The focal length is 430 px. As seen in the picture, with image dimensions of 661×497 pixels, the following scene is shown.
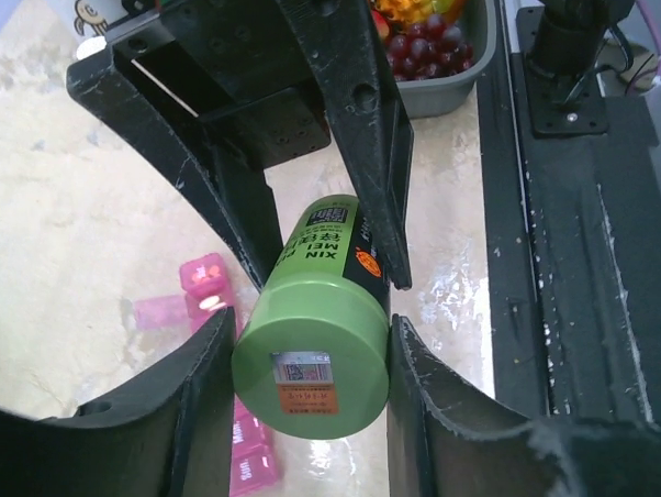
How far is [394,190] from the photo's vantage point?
0.587 ft

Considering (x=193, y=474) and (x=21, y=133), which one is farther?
(x=21, y=133)

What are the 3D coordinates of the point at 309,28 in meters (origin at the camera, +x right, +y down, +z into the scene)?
(-0.006, -0.064, 0.125)

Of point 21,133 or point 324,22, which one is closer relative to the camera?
point 324,22

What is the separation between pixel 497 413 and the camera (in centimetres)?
7.0

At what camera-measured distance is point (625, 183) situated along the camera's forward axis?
1.254ft

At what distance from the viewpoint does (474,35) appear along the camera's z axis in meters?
0.462

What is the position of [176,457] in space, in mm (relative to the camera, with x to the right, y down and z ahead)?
(-31, 41, 84)

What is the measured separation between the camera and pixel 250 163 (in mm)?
204

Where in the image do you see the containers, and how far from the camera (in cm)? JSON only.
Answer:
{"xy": [206, 279], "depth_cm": 38.1}

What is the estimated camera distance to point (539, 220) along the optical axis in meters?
0.383

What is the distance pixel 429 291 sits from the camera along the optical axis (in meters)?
0.367

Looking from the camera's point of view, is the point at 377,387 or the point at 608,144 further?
the point at 608,144

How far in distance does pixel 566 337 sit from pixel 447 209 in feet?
0.492

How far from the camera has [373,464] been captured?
0.309 m

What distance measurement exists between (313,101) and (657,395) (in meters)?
0.316

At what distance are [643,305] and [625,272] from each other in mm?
30

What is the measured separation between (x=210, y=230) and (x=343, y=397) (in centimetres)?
33.3
